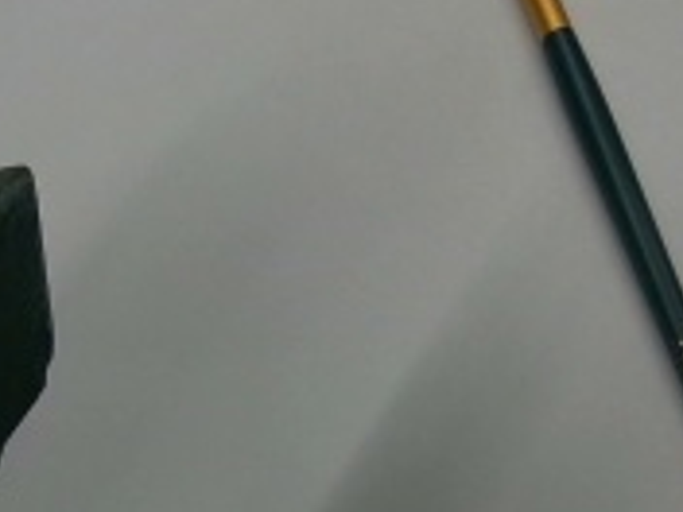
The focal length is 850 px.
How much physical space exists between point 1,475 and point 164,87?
0.091 meters

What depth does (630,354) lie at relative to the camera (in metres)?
0.165

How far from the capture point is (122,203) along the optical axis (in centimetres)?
18.1

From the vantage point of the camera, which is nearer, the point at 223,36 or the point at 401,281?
the point at 401,281

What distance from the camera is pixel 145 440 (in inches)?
6.34

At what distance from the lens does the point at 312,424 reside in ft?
0.528

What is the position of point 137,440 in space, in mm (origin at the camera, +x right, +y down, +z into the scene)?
(-39, 35, 161)

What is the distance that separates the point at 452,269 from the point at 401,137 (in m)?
0.032

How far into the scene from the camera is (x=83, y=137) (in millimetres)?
188

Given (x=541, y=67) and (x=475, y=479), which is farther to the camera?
(x=541, y=67)

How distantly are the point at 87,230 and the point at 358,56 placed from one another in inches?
2.85

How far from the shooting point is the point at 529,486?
0.511 ft

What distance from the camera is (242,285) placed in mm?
173

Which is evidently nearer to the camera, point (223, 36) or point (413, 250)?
point (413, 250)

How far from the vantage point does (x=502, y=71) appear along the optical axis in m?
0.191

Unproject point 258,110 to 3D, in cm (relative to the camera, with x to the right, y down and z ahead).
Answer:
(-1.9, -3.3, 18.9)

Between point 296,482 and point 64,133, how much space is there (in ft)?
0.308

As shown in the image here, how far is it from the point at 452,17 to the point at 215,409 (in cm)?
10.5

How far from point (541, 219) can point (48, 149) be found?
0.109 m

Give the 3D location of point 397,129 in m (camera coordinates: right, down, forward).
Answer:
(0.012, -0.028, 0.186)

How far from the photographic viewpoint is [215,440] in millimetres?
161
